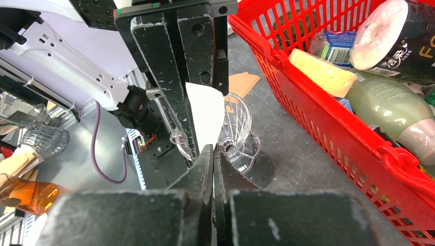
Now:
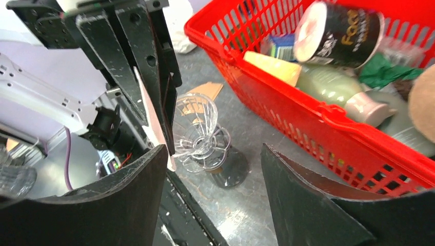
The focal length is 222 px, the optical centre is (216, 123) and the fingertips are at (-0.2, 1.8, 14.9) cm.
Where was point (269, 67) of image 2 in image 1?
[318, 74]
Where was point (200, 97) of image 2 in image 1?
[236, 99]
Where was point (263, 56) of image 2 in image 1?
[314, 58]
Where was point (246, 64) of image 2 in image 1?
[293, 70]
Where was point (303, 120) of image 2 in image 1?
[349, 145]
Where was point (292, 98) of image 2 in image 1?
[346, 126]
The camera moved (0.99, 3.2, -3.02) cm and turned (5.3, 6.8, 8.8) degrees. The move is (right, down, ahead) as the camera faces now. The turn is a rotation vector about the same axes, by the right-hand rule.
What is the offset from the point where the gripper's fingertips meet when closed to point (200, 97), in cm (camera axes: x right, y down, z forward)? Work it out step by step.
Match in image 1: (236, 99)
Lens distortion: small
Corrected for the turn = (236, 99) rotated by (-5.3, -6.8, -8.8) degrees = (207, 119)
Disparity in y = 119 - 97 = 22 px
Pixels from centre = 119 - 123 = -4 px
Depth = (focal length * move down - pixels from centre * move ahead) / disparity = (222 * 3.2 - (-4) * (-3.02)) / 22 = (710.4 - 12.08) / 22 = 698.32 / 22 = 31.7 cm
Right of the camera = (x - centre x) * depth / focal length = (200 - 216) * 31.7 / 222 = -2.3 cm
Down from the camera = (y - centre y) * depth / focal length = (97 - 123) * 31.7 / 222 = -3.7 cm
Offset = (right, down, depth) - fingertips = (-2.3, -3.7, 31.7) - (-0.2, 1.8, 14.9) = (-2.1, -5.5, 16.8) cm
Between the fingers? no
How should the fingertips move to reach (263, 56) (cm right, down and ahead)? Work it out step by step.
Match in image 1: (314, 58)
Lens distortion: small
Corrected for the turn = (314, 58) rotated by (-5.3, -6.8, -8.8) degrees = (273, 71)
Disparity in y = 71 - 56 = 15 px
Pixels from centre = 71 - 123 = -52 px
Depth = (focal length * move down - pixels from centre * move ahead) / disparity = (222 * 3.2 - (-52) * (-3.02)) / 15 = (710.4 - 157.04) / 15 = 553.36 / 15 = 36.9 cm
Right of the camera ~ 7.9 cm
Down from the camera ~ -11.3 cm
Offset = (right, down, depth) - fingertips = (7.9, -11.3, 36.9) - (-0.2, 1.8, 14.9) = (8.1, -13.1, 22.0) cm
Between the fingers? no
